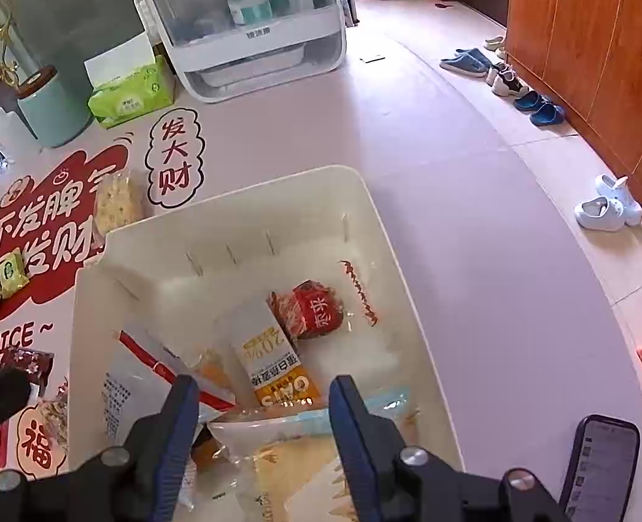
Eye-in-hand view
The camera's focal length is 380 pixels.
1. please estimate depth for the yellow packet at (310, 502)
approximately 194 millimetres
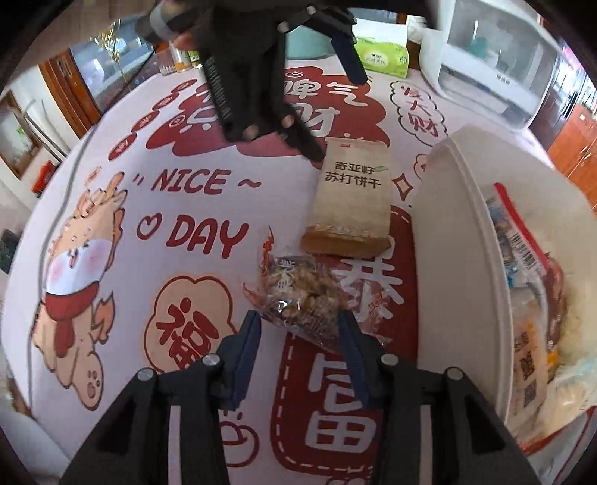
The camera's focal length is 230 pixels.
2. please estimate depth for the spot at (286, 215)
approximately 176 millimetres
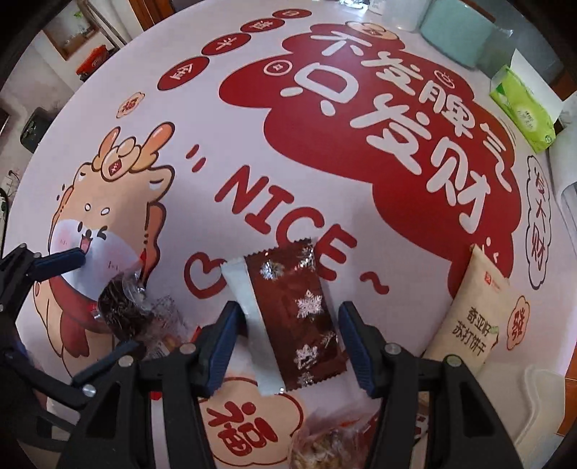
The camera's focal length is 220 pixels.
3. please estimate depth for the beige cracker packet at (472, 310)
approximately 109 millimetres
